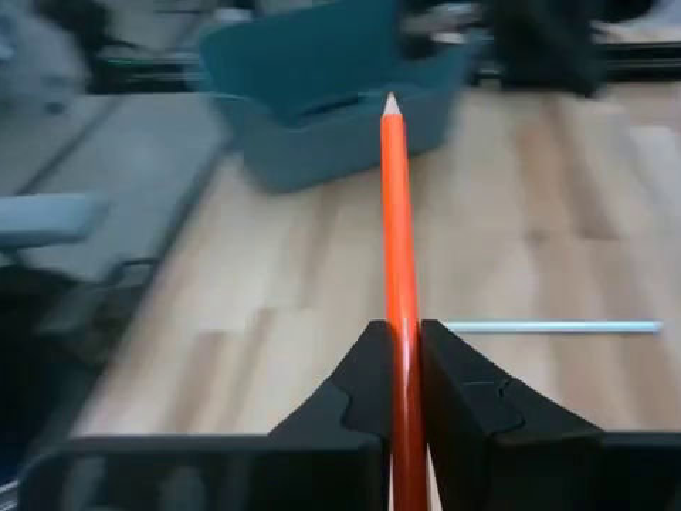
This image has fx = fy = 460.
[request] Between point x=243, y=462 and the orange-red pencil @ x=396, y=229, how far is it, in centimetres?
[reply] 9.3cm
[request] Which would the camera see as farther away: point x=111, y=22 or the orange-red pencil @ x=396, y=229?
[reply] point x=111, y=22
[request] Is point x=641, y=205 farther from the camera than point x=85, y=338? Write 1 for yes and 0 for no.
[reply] 1
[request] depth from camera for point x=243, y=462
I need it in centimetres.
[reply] 3.5cm
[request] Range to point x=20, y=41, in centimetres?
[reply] 275.0cm
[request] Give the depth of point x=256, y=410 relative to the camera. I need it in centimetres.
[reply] 31.8cm
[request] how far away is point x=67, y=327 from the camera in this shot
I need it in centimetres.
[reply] 32.0cm
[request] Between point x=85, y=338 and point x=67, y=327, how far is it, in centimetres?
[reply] 1.5cm
